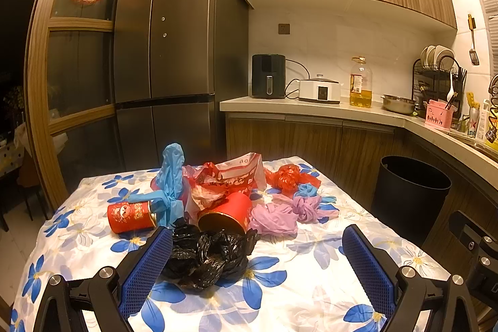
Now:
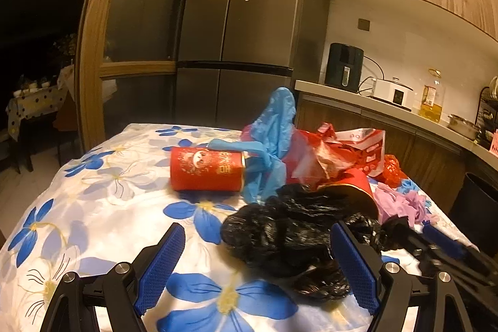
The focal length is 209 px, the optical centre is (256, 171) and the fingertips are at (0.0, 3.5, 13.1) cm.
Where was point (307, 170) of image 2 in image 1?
[190, 205]
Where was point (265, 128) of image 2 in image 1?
[163, 178]
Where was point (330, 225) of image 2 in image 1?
[192, 244]
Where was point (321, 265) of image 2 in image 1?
[196, 268]
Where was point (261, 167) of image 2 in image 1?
[164, 207]
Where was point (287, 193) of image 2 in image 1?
[174, 226]
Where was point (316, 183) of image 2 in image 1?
[197, 213]
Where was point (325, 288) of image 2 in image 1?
[199, 283]
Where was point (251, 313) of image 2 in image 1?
[158, 300]
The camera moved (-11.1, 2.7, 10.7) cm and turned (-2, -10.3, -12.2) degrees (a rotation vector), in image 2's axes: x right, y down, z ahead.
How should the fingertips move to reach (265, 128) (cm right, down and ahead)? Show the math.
Same point in image 1: (163, 178)
Lens distortion: too large to triangulate
Depth by eye ~ 27.0 cm
Right of the camera ~ 1.1 cm
Down from the camera ~ -5.7 cm
From the fingertips = (right, down, depth) - fingertips = (1.1, -5.7, 27.0) - (0.0, 3.5, 13.1) = (1.1, -9.2, 13.9) cm
Between the fingers? no
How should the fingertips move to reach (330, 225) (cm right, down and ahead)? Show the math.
Same point in image 1: (192, 244)
Lens distortion: too large to triangulate
Depth by eye ~ 15.1 cm
Right of the camera ~ 5.8 cm
Down from the camera ~ 4.2 cm
From the fingertips = (right, down, depth) - fingertips = (5.8, 4.2, 15.1) - (0.0, 3.5, 13.1) = (5.8, 0.7, 2.0) cm
Between the fingers? no
